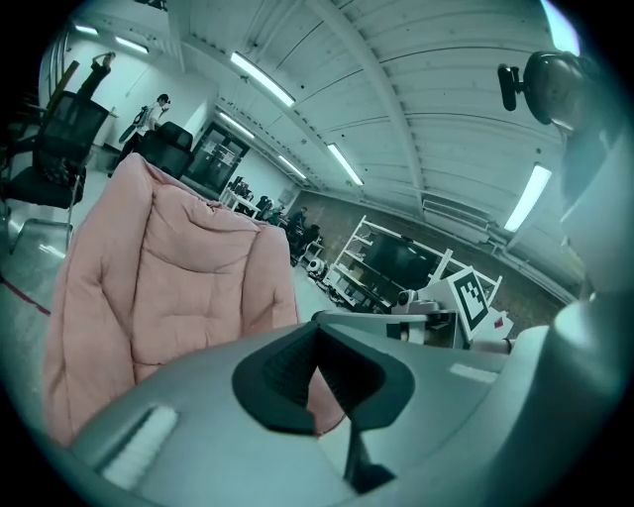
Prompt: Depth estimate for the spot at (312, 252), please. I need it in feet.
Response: 15.7ft

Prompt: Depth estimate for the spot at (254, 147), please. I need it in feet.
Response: 13.9ft

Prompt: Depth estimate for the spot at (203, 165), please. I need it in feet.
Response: 13.0ft

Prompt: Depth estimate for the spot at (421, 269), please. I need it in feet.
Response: 8.0ft

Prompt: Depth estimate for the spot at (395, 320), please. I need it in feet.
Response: 0.4ft

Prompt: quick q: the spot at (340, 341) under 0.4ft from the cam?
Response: Yes

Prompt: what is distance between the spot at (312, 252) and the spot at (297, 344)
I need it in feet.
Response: 15.5ft

